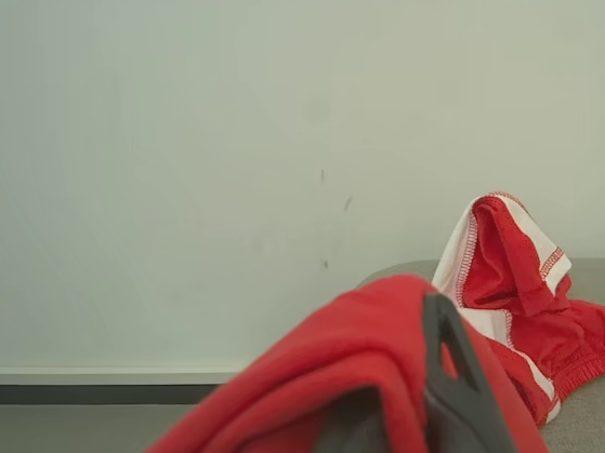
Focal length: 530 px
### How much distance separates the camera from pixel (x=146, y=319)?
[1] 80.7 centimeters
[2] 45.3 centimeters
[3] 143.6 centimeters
1

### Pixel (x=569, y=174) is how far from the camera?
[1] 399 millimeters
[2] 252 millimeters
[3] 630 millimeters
3

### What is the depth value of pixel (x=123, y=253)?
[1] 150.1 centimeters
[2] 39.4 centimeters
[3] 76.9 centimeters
3

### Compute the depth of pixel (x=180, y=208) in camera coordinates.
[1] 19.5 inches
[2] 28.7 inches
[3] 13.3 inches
2

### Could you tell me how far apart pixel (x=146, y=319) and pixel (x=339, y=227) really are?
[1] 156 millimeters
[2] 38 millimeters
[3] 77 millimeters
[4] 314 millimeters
4

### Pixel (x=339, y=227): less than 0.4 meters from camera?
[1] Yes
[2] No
2

